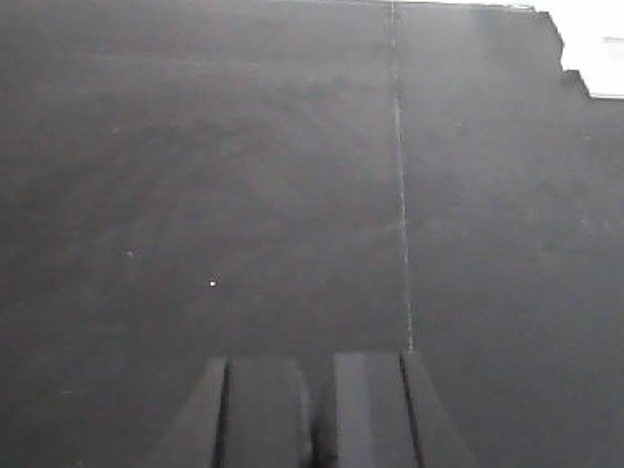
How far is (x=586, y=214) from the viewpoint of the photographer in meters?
0.452

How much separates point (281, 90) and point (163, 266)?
219mm

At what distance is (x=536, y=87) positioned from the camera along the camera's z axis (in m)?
0.597

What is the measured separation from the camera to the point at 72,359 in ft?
1.135

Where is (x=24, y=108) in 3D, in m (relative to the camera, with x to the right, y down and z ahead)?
(-0.190, -0.083, 0.540)

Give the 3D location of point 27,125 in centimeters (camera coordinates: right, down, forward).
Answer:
(-18.2, -7.0, 52.2)

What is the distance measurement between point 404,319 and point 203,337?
0.298ft

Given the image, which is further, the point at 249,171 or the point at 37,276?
the point at 249,171

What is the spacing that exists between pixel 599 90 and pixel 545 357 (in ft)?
0.930

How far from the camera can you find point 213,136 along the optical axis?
516mm

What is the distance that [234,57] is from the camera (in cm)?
62.7

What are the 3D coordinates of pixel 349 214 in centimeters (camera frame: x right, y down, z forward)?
(2.0, -1.0, 44.6)

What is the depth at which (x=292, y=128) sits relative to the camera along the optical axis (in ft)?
1.736

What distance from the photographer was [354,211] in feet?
1.474

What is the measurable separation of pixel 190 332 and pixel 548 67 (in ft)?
1.295

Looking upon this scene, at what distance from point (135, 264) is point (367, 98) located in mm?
239

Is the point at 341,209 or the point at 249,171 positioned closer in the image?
the point at 341,209

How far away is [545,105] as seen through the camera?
56.9 cm

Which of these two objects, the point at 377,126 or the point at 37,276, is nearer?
the point at 37,276

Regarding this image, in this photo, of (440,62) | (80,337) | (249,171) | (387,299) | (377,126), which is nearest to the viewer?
(80,337)

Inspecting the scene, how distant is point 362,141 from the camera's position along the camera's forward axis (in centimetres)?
51.8

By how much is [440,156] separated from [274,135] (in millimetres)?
106

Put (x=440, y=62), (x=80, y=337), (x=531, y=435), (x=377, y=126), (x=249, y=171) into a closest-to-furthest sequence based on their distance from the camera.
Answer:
(x=531, y=435)
(x=80, y=337)
(x=249, y=171)
(x=377, y=126)
(x=440, y=62)
